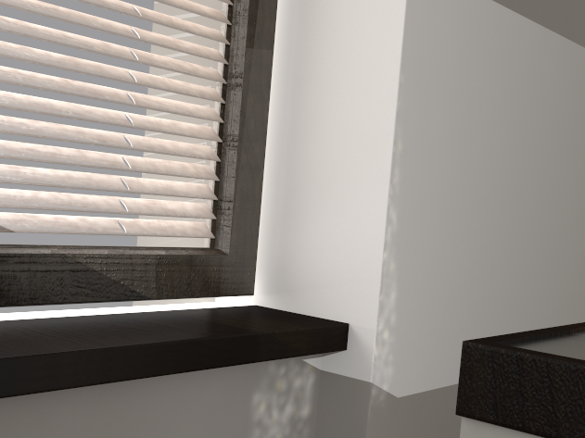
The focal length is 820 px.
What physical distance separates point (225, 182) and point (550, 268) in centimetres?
87

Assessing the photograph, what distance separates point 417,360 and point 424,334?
5 cm

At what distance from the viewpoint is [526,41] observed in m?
1.74

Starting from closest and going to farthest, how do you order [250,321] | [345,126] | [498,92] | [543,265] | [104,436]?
[104,436] < [250,321] < [345,126] < [498,92] < [543,265]

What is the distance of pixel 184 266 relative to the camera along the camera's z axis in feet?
4.64

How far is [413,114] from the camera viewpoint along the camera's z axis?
1.44 metres

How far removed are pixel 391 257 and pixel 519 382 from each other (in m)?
0.88

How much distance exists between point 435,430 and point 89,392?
760 mm

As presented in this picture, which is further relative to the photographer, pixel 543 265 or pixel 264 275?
pixel 543 265

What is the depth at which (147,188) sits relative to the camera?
139 cm

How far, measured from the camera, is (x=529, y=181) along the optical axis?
1812 mm

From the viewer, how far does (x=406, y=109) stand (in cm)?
142

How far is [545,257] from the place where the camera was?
191cm

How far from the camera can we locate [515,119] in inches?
68.3

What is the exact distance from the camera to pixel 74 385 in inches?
39.8

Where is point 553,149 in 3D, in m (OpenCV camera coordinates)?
(0.60, -0.16, 1.89)

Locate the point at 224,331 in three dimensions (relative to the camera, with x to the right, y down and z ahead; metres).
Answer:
(-0.10, 0.17, 1.24)

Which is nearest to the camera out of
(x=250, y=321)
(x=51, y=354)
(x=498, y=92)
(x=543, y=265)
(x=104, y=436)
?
(x=51, y=354)

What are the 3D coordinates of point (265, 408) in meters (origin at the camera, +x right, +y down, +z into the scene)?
(-0.05, 0.32, 1.37)

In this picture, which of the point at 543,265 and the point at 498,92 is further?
the point at 543,265

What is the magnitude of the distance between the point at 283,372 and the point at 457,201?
48 centimetres

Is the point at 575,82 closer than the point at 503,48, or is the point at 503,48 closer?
the point at 503,48

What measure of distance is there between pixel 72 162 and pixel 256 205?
0.39m
